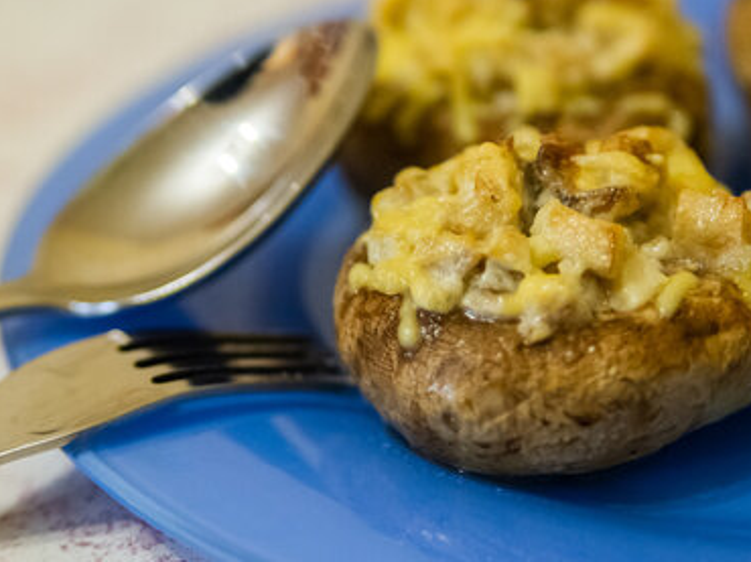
Input: What's the distance between the fork tine seen at (x=210, y=339) and the stuffed mushroom seen at (x=559, y=303)? Tell me briefly.
Output: About 6.1 cm apart.
Input: Which is at a greater distance from the camera, the fork tine seen at (x=210, y=339) or the stuffed mushroom seen at (x=559, y=303)? Tell me briefly.
Output: Farther: the fork tine
